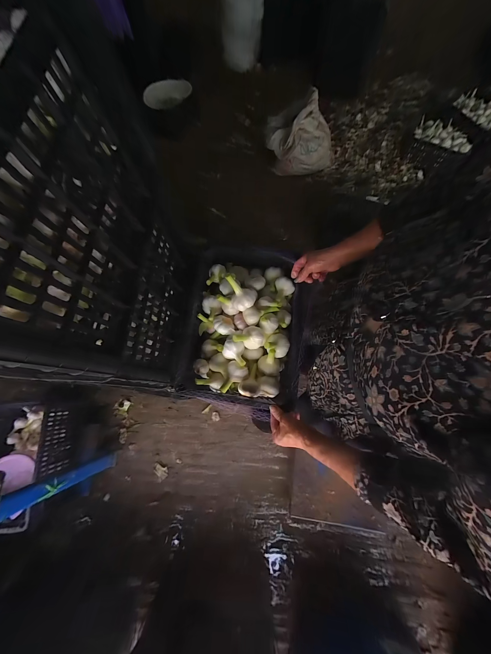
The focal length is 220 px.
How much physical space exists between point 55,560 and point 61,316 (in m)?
1.364

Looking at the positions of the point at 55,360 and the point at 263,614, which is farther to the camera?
the point at 263,614

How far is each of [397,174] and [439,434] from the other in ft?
8.445

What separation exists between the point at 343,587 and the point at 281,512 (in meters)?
0.360

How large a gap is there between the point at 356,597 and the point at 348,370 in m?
1.239

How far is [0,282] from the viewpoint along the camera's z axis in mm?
190

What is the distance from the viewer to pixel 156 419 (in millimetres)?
1170

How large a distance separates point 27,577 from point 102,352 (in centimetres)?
130.6

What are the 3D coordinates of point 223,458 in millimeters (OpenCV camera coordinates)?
(-108, 652, 1112)

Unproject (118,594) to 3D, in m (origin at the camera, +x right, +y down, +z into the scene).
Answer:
(-0.548, 1.155, 0.963)

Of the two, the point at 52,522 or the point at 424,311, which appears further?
the point at 52,522

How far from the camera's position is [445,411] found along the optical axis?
194 millimetres

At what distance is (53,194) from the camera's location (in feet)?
0.757

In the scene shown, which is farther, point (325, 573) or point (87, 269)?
point (325, 573)

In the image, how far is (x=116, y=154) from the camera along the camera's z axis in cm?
32.4

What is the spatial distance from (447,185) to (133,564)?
5.347 ft

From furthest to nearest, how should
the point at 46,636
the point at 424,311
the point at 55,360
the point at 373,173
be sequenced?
the point at 373,173 → the point at 46,636 → the point at 55,360 → the point at 424,311

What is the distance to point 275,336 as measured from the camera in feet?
2.029

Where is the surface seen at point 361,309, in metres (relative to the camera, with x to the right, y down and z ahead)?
(0.138, -0.020, 0.265)

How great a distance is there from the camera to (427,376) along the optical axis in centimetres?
20.4

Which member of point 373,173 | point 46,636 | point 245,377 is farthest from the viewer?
point 373,173

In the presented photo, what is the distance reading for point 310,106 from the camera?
204.6 centimetres

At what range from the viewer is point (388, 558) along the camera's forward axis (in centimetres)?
95.4
